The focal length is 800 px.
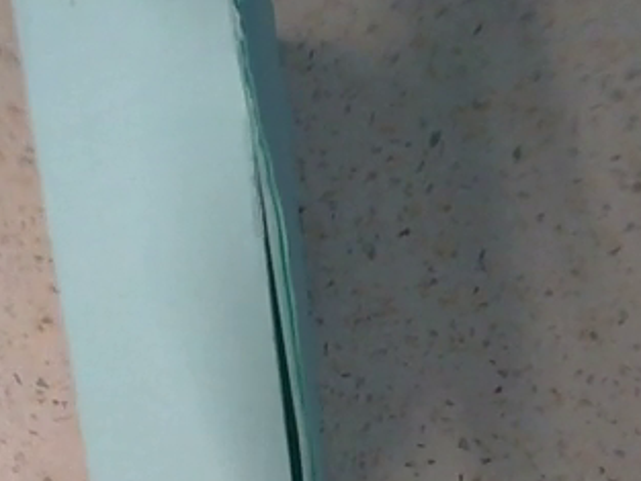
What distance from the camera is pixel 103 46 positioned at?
135 mm

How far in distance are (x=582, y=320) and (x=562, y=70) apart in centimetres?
7.8

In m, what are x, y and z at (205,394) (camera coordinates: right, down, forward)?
(-0.020, 0.027, 0.140)

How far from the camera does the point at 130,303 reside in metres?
0.139

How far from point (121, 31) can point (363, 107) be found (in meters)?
0.120

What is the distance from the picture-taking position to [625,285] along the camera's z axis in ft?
0.853

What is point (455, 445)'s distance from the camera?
257 mm

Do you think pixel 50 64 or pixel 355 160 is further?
pixel 355 160

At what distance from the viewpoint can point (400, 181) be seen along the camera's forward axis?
249 mm

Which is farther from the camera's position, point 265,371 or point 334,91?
point 334,91

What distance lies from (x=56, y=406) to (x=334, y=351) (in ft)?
0.288

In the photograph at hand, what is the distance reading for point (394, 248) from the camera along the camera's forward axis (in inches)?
9.84

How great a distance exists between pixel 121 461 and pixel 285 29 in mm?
144

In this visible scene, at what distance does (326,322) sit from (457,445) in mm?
60

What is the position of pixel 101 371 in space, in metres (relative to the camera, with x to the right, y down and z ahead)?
(-0.039, 0.023, 0.141)

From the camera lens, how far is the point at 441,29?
24.8 cm

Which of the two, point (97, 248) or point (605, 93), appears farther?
point (605, 93)

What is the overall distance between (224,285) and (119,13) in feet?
0.156

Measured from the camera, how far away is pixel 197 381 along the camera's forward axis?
0.140 metres

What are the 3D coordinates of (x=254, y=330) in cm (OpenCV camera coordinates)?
(-1.1, 1.6, 13.8)

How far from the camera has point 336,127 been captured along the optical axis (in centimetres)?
24.5
